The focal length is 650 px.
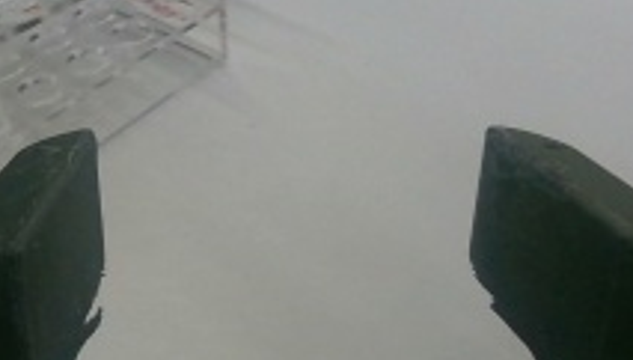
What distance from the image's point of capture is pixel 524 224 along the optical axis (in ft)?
0.308

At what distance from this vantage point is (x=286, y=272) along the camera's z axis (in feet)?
0.713

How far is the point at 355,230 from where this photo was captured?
23.2cm

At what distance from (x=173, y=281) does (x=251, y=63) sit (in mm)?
124

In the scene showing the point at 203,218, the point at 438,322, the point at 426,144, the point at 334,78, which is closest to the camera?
the point at 438,322

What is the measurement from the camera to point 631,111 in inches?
11.15

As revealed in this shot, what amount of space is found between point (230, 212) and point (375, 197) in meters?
0.054

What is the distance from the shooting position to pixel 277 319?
204 millimetres

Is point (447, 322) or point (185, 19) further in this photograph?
point (185, 19)

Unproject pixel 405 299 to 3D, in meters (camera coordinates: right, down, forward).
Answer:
(0.028, 0.038, 0.212)

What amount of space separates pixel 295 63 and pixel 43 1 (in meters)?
0.122

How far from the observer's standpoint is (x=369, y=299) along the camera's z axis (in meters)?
0.211

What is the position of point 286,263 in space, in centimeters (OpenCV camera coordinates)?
(-1.1, 2.8, 22.0)

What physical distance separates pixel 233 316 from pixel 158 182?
0.220ft

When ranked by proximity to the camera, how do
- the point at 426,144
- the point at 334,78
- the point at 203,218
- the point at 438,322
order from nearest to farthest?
the point at 438,322, the point at 203,218, the point at 426,144, the point at 334,78

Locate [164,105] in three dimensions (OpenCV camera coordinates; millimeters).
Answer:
(-66, -32, 276)

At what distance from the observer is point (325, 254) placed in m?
0.223

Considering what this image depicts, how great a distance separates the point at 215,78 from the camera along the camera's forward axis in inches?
11.43

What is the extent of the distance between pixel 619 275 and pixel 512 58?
24.7 cm

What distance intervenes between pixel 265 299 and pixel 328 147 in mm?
76

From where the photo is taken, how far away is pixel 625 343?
7.9 centimetres

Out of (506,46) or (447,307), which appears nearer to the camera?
(447,307)

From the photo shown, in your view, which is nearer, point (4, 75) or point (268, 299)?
point (268, 299)
